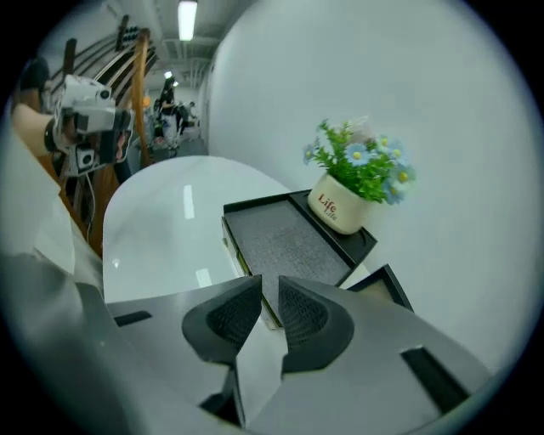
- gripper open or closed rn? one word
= Closed
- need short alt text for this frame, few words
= Gripper over a white table with tray and flowerpot
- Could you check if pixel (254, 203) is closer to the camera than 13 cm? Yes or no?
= no
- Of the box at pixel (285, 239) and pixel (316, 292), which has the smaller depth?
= pixel (316, 292)
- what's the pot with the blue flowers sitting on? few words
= on the edge of the black tray
